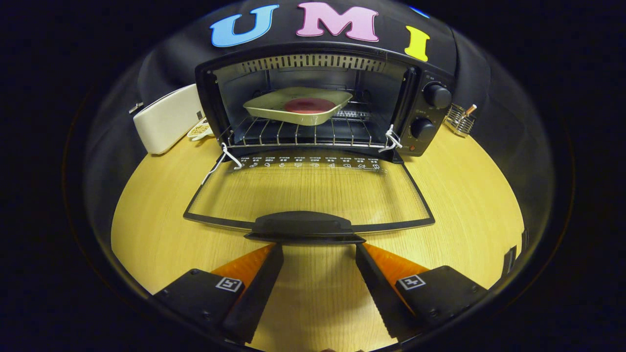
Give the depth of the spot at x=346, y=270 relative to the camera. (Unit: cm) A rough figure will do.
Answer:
15 cm from the camera.
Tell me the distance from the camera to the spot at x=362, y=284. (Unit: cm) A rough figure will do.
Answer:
The camera is 13 cm from the spot at x=362, y=284.
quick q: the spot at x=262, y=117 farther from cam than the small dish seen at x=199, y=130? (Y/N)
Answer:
N
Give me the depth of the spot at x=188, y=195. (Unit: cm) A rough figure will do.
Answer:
It's roughly 19 cm from the lens.
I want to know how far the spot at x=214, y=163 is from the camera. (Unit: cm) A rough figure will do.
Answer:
About 24 cm from the camera.
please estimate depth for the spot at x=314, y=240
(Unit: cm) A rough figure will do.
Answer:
Roughly 15 cm from the viewpoint.
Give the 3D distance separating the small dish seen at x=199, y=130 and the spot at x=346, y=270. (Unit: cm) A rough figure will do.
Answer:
Around 43 cm.
